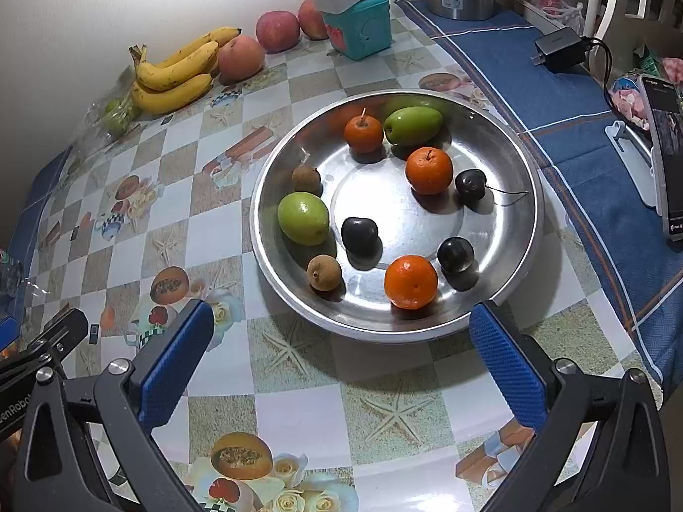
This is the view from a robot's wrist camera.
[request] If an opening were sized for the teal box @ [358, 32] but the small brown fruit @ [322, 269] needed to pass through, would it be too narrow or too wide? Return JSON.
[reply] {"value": "too wide"}
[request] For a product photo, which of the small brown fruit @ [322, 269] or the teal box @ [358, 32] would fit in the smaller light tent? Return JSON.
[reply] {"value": "the small brown fruit"}
